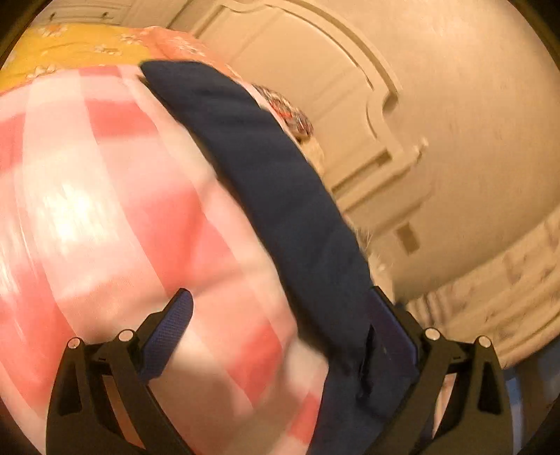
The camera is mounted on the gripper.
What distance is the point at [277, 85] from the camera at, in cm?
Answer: 93.0 cm
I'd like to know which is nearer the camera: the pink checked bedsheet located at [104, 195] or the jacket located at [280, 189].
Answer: the pink checked bedsheet
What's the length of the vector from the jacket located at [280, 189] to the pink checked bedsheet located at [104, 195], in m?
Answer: 0.152 m
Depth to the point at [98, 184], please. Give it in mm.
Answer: 94 mm
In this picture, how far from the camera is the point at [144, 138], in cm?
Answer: 13.2 cm
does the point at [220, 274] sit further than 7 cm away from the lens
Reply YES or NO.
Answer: YES
